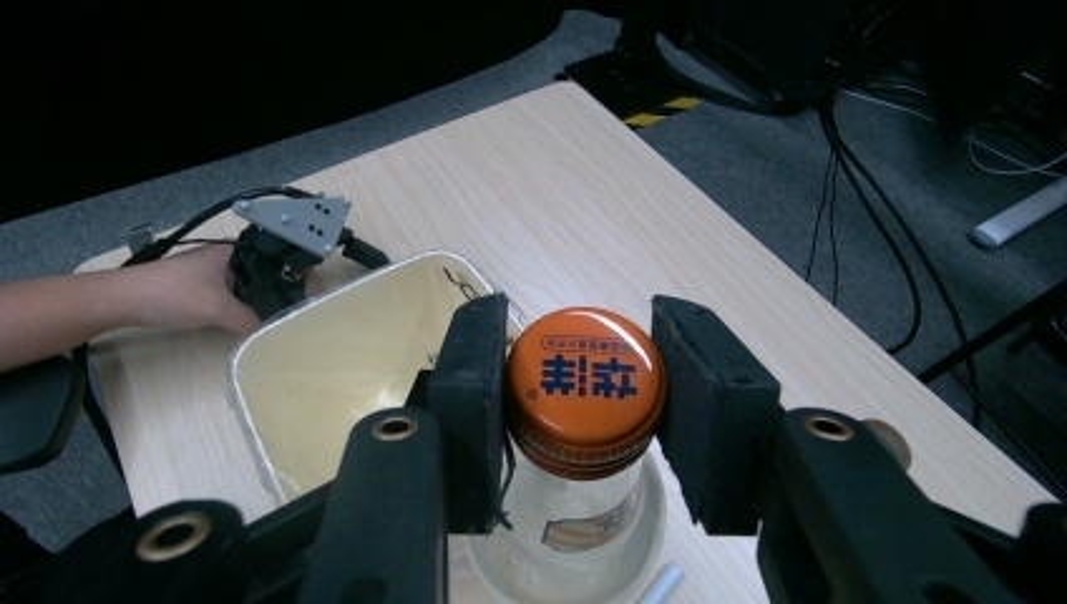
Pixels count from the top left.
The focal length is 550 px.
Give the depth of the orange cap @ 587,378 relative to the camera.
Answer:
8.8 cm
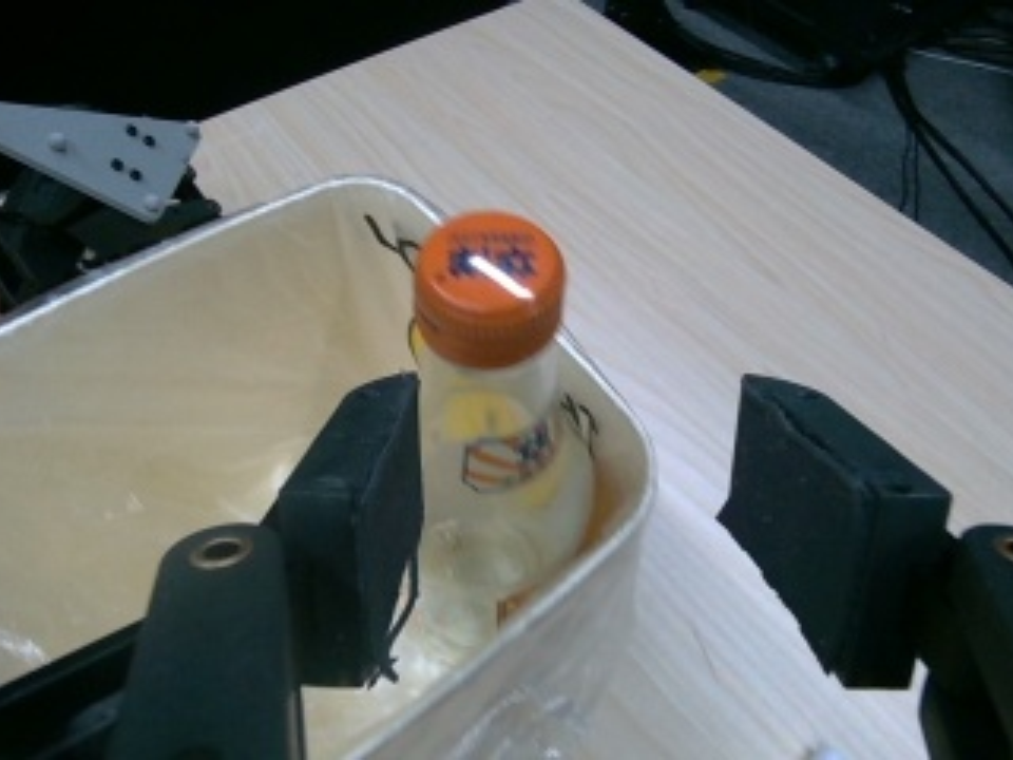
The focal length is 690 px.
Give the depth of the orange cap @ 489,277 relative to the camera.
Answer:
13.1 cm
